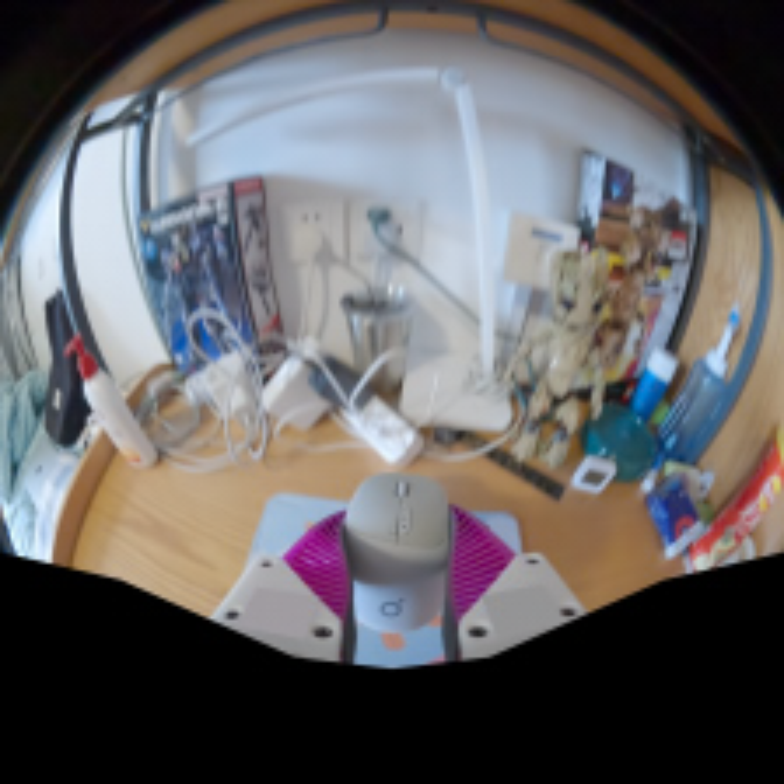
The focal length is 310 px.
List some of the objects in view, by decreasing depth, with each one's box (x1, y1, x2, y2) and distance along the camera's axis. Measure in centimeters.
white desk lamp: [186, 66, 511, 430], 39.2 cm
metal cup: [340, 287, 413, 396], 33.3 cm
white power strip: [343, 396, 424, 469], 32.0 cm
groot figurine: [508, 248, 609, 466], 29.9 cm
model kit box: [140, 178, 284, 374], 29.9 cm
small white digital thermometer: [570, 455, 616, 494], 27.9 cm
light blue mouse pad: [248, 494, 522, 668], 27.6 cm

